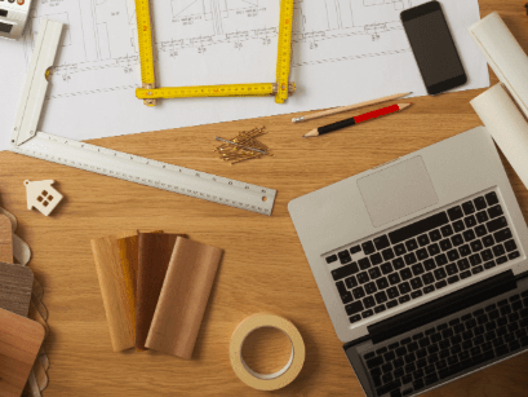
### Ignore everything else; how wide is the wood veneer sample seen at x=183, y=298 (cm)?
6.8 centimeters

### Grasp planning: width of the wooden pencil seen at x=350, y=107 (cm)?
0.8 centimeters

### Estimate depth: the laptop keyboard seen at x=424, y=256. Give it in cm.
113.7 centimeters

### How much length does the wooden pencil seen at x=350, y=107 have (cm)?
18.6 centimeters

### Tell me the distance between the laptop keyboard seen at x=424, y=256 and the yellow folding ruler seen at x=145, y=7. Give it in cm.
55.4 centimeters

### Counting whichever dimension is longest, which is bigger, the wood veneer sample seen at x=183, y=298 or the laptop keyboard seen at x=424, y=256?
the laptop keyboard

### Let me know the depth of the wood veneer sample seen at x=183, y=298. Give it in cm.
114.6 centimeters

